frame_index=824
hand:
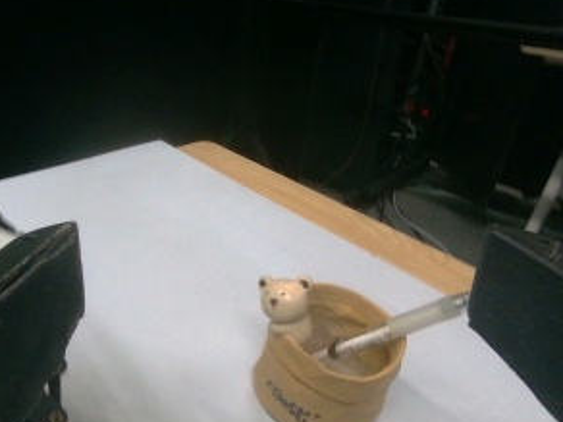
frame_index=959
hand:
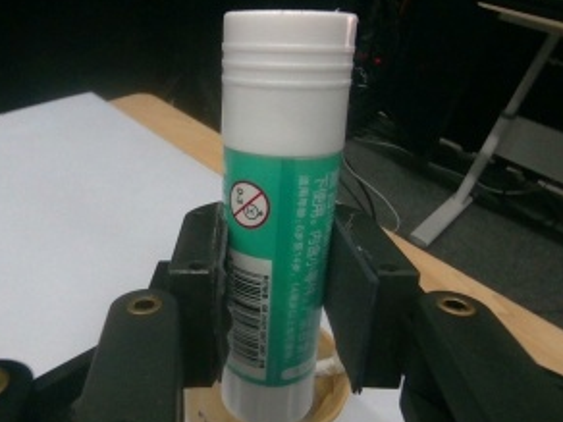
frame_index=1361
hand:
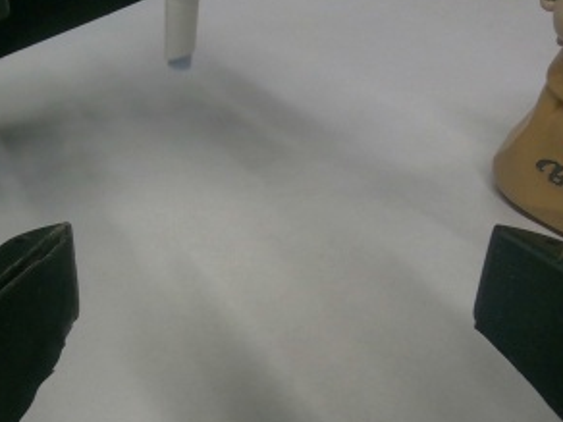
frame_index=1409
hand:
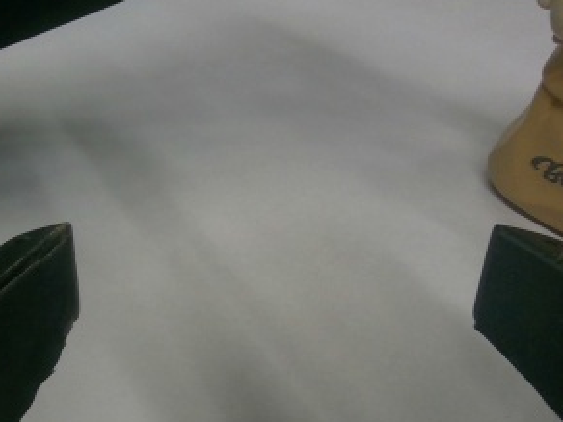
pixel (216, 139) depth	0.272 m
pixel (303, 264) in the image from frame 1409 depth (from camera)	0.201 m
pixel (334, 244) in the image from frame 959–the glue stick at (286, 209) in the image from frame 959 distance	0.016 m
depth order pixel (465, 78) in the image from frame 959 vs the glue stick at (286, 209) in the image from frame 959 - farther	Pixel (465, 78) in the image from frame 959
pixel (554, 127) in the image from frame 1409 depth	0.177 m
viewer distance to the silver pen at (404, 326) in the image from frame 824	0.239 m
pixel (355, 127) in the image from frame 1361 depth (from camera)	0.270 m
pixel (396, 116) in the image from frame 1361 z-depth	0.273 m
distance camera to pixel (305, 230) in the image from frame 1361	0.218 m
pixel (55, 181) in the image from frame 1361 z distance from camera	0.264 m
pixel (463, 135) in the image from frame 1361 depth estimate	0.254 m
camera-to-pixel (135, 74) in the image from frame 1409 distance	0.341 m
